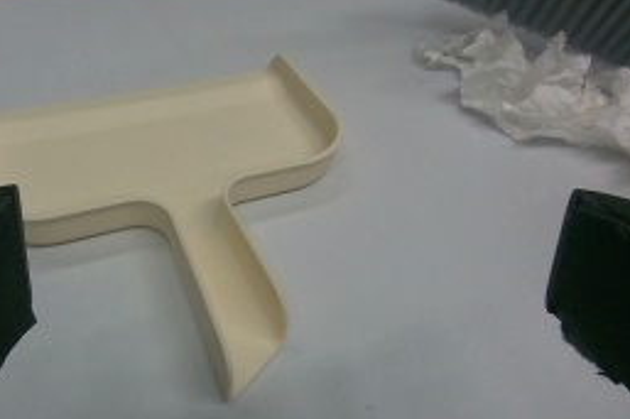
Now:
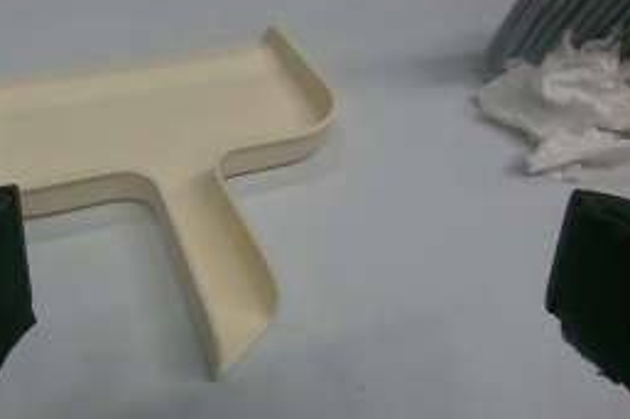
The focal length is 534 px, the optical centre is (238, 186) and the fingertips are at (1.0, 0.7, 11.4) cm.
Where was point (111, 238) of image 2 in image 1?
[125, 264]
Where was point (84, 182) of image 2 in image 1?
[100, 211]
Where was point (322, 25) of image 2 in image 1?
[327, 52]
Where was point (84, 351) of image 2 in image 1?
[100, 373]
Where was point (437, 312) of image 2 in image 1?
[441, 329]
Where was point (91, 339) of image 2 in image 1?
[107, 362]
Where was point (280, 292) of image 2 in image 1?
[288, 315]
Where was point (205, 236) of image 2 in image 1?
[215, 261]
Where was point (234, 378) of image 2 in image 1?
[245, 399]
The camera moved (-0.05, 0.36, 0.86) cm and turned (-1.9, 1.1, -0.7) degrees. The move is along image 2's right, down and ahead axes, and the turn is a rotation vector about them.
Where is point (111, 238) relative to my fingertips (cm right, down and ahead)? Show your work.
Match in image 1: (125, 264)
Lens distortion: small
With the camera's turn undone = (125, 264) rotated by (1.9, -1.1, 0.7) degrees = (114, 245)
Parallax in y = 245 - 238 = 7 px, too small to triangulate
Depth ≈ 20.8 cm
Right of the camera = (x - centre x) × depth / focal length = (111 - 238) × 20.8 / 534 = -4.9 cm
Down from the camera = (y - centre y) × depth / focal length = (238 - 186) × 20.8 / 534 = 2.0 cm
From the fingertips = (right, down, depth) - fingertips = (-4.9, 2.0, 20.8) - (1.0, 0.7, 11.4) = (-5.9, 1.3, 9.4) cm
Between the fingers? no
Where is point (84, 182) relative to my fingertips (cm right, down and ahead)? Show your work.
Match in image 1: (100, 211)
Lens distortion: small, but the point shifts too little to triangulate reliably
Depth ≈ 20.5 cm
Right of the camera = (x - centre x) × depth / focal length = (84 - 238) × 20.5 / 534 = -5.9 cm
Down from the camera = (y - centre y) × depth / focal length = (182 - 186) × 20.5 / 534 = -0.2 cm
From the fingertips = (right, down, depth) - fingertips = (-5.9, -0.2, 20.5) - (1.0, 0.7, 11.4) = (-6.9, -0.9, 9.1) cm
Between the fingers? no
